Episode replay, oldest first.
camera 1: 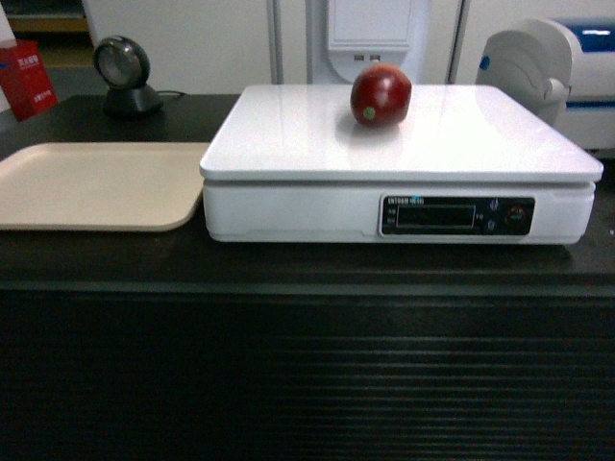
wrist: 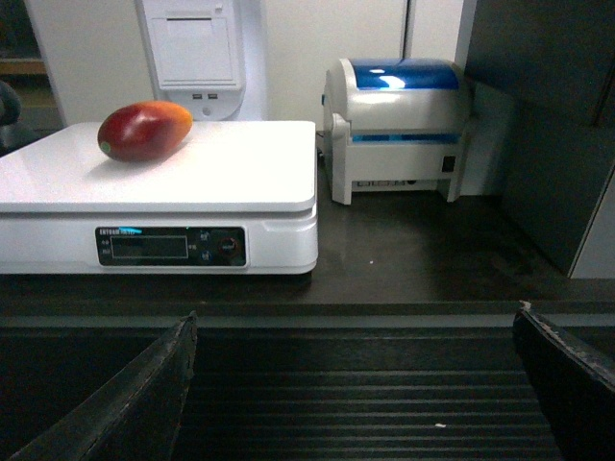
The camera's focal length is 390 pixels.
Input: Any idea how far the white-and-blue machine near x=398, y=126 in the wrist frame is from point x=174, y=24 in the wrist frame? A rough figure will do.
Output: 35 centimeters
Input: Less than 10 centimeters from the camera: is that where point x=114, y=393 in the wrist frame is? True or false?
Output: true
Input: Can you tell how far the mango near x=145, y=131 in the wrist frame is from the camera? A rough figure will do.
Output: 39 centimeters
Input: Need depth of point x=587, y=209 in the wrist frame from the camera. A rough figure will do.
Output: 35 centimeters
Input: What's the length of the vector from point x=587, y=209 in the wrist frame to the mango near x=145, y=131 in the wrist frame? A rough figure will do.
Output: 43 centimeters
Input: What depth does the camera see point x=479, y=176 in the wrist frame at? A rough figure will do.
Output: 53 centimeters
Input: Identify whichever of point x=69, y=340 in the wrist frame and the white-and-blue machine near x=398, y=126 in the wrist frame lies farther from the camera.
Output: the white-and-blue machine near x=398, y=126 in the wrist frame
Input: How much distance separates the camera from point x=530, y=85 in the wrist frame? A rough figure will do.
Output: 33 centimeters
